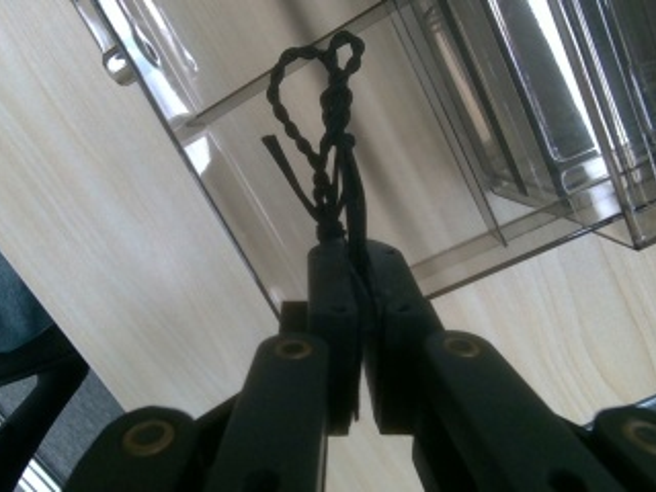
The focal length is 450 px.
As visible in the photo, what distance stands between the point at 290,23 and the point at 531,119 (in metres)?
0.116

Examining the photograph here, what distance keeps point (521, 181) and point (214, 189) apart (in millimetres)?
145

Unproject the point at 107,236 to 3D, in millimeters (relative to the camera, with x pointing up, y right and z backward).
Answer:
(5, -112, -221)

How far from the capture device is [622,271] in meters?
0.221

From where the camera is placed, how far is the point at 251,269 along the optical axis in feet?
0.735

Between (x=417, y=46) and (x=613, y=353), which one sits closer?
(x=417, y=46)

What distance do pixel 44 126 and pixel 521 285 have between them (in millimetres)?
245

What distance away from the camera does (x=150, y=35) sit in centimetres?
19.6

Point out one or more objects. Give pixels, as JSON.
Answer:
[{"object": "thin black twisted string", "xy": [329, 134]}]

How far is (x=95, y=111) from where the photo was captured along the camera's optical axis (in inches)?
8.08

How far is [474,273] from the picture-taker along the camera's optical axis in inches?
8.75

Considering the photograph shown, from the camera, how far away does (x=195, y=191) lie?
0.214 metres

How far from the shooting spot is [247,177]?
21.2 centimetres

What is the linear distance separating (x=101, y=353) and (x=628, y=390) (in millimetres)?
282

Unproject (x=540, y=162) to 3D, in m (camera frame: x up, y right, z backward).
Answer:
(0.038, 0.097, -0.207)

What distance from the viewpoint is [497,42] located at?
7.68 inches
